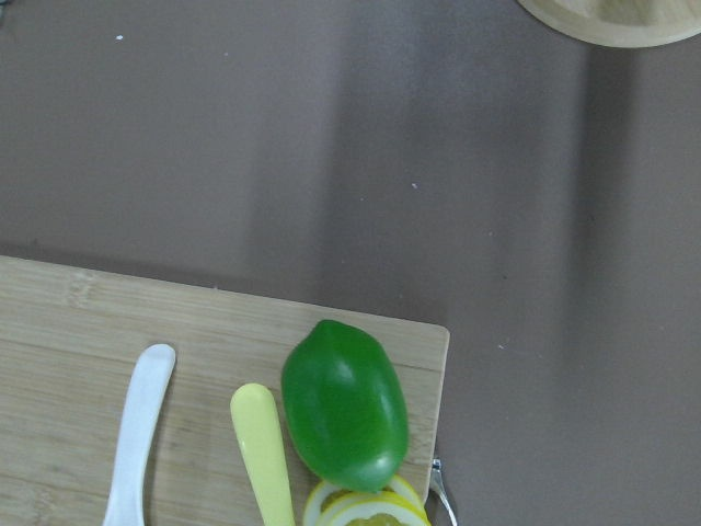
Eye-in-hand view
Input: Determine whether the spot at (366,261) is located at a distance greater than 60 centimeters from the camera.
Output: no
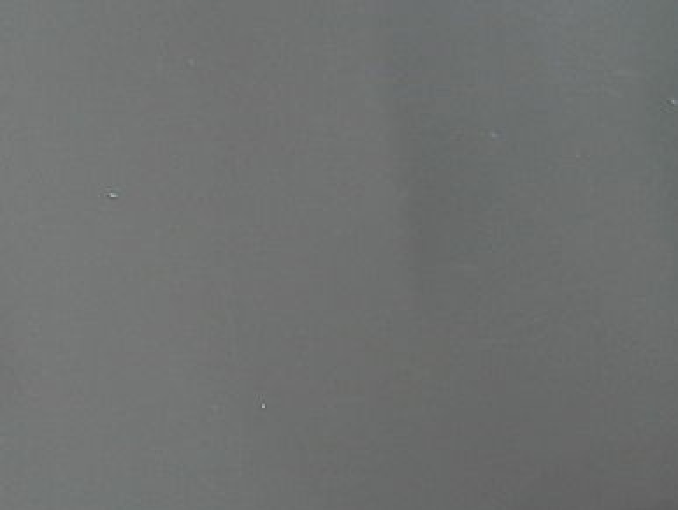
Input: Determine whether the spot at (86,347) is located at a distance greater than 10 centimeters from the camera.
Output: yes
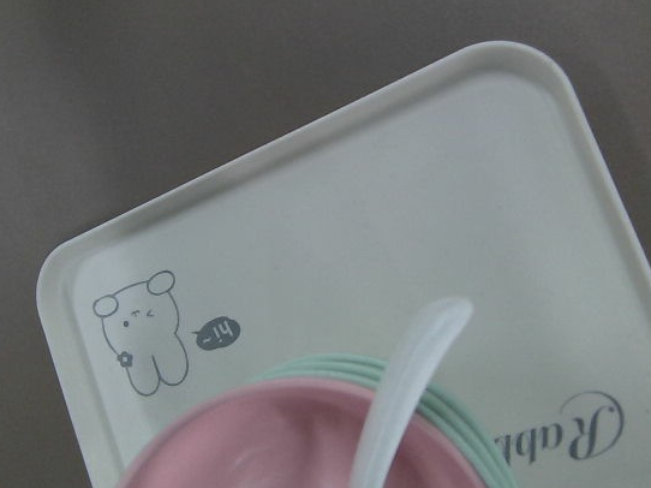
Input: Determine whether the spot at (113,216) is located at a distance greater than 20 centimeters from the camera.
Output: yes
